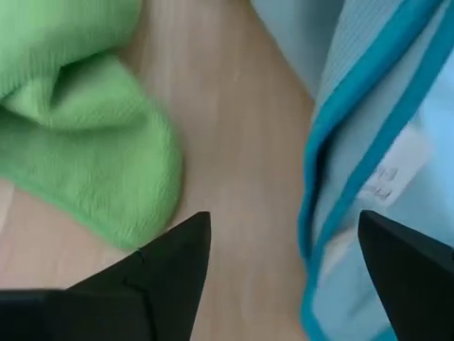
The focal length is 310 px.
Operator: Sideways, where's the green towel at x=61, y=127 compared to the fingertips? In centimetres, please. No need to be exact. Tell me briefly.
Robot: From here, 10 centimetres left.
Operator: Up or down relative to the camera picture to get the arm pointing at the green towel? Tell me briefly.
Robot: Go up to aim at the green towel.
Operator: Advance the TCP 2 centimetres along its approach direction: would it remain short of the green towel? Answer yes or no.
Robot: Yes.
